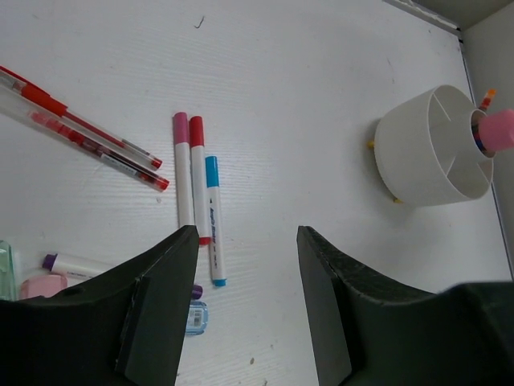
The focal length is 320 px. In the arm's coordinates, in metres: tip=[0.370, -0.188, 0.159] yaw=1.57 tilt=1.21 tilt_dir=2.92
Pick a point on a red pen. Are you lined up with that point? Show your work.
Red pen: pixel (124, 144)
Spot straight below the gripper: (167, 254)
Error right in the image ≈ -0.045 m
Error up in the image ≈ 0.090 m
Image right, in the arm's axes = (cos(yaw), sin(yaw)) = (cos(1.57), sin(1.57)) = (0.001, 1.000)
Image up, in the arm's axes = (-sin(yaw), cos(yaw)) = (-1.000, 0.001)
Move = error right × image right + error up × image up = -0.045 × (0.001, 1.000) + 0.090 × (-1.000, 0.001) = (-0.090, -0.045) m
Target = tip + move = (0.370, -0.188) + (-0.090, -0.045) = (0.280, -0.233) m
Distance to move = √((-0.090)² + (-0.045)²) = 0.101 m
Lined up (within 0.02 m)? 0.101 ≥ 0.02, so no
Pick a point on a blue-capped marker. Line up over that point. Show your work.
Blue-capped marker: pixel (218, 275)
Spot straight below the gripper: (167, 254)
Error right in the image ≈ 0.045 m
Error up in the image ≈ -0.017 m
Image right, in the arm's axes = (cos(yaw), sin(yaw)) = (cos(1.57), sin(1.57)) = (0.001, 1.000)
Image up, in the arm's axes = (-sin(yaw), cos(yaw)) = (-1.000, 0.001)
Move = error right × image right + error up × image up = 0.045 × (0.001, 1.000) + (-0.017) × (-1.000, 0.001) = (0.017, 0.045) m
Target = tip + move = (0.370, -0.188) + (0.017, 0.045) = (0.387, -0.143) m
Distance to move = √(0.017² + 0.045²) = 0.048 m
Lined up to begin with (within 0.02 m)? 0.048 ≥ 0.02, so no
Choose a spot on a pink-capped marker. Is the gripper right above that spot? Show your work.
Pink-capped marker: pixel (496, 126)
Spot straight below the gripper: (167, 254)
Error right in the image ≈ 0.315 m
Error up in the image ≈ 0.140 m
Image right, in the arm's axes = (cos(yaw), sin(yaw)) = (cos(1.57), sin(1.57)) = (0.001, 1.000)
Image up, in the arm's axes = (-sin(yaw), cos(yaw)) = (-1.000, 0.001)
Move = error right × image right + error up × image up = 0.315 × (0.001, 1.000) + 0.140 × (-1.000, 0.001) = (-0.140, 0.315) m
Target = tip + move = (0.370, -0.188) + (-0.140, 0.315) = (0.230, 0.127) m
Distance to move = √((-0.140)² + 0.315²) = 0.345 m
Lined up (within 0.02 m)? 0.345 ≥ 0.02, so no
